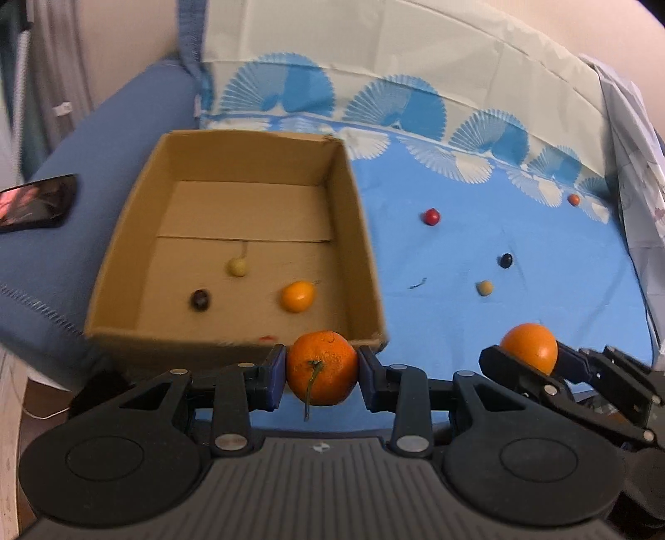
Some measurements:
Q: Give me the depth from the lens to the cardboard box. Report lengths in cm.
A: 46.7cm
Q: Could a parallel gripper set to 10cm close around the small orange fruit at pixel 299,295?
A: Yep
